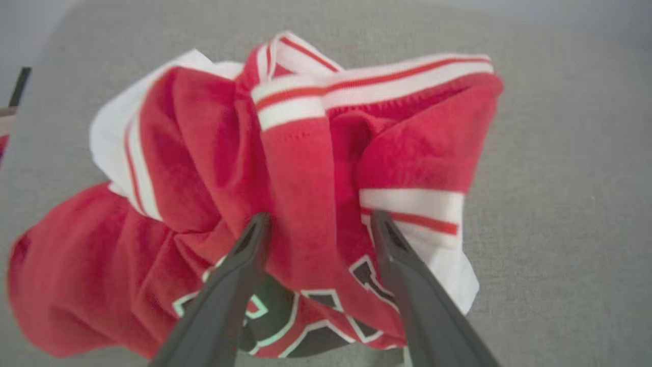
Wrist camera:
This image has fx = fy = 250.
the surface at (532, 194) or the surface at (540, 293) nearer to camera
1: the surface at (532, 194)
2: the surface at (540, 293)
2: the surface at (540, 293)
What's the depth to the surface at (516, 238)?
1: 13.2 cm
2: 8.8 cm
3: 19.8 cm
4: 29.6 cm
3: 19.8 cm
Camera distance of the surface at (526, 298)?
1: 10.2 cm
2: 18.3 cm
2: 18.3 cm
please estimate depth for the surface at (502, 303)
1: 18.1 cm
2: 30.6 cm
1: 18.1 cm
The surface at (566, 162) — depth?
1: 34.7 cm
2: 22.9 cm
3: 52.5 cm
2: 22.9 cm
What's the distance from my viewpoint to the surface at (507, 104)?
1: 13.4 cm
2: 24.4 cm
2: 24.4 cm
